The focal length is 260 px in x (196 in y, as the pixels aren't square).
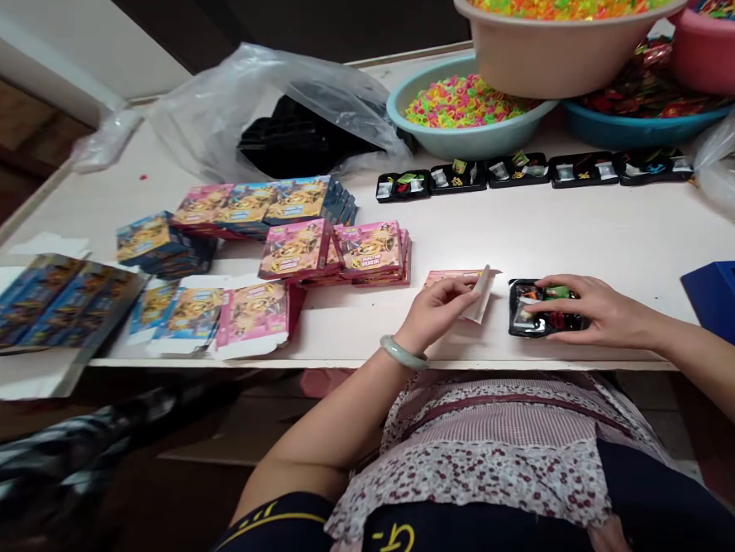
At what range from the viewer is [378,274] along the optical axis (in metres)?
0.446

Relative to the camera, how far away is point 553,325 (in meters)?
0.267

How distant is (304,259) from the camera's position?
43.4cm

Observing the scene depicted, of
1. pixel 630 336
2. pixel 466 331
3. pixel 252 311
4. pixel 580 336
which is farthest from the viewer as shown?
pixel 252 311

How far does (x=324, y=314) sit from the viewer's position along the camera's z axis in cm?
50.2

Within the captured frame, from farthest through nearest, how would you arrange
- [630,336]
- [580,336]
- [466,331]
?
[466,331] > [580,336] > [630,336]

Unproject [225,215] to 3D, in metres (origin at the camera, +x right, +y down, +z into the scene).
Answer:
(-0.232, -0.141, 0.569)

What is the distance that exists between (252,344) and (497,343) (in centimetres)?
37.4

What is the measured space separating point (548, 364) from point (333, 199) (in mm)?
501

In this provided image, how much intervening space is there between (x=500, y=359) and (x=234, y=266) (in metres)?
0.573

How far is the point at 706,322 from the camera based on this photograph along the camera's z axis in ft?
0.711

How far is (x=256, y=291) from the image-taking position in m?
0.527

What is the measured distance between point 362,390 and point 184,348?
1.348 feet

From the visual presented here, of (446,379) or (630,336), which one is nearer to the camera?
(630,336)

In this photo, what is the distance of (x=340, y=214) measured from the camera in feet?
1.804

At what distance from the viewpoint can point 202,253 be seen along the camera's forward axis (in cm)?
68.5

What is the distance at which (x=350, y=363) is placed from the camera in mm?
425

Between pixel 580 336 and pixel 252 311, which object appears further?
pixel 252 311

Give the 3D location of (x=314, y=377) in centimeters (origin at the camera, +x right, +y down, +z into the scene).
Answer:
(-11.9, 33.0, 71.8)

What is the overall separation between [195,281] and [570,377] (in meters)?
0.697

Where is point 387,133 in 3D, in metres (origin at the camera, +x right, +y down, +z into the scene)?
(0.040, -0.344, 0.500)

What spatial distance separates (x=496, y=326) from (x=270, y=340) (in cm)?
34.5
